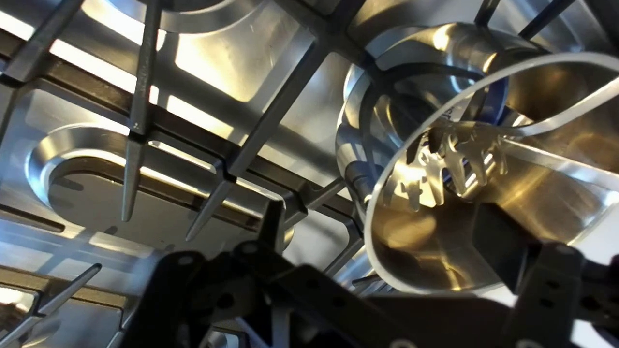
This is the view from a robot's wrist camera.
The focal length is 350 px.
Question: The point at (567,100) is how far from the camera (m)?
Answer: 0.215 m

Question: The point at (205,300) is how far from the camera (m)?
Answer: 0.109 m

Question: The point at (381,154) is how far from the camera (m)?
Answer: 0.222 m

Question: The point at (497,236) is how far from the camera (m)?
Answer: 0.140 m

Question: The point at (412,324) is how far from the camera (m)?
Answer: 0.085 m

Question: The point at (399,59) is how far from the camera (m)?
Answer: 0.240 m

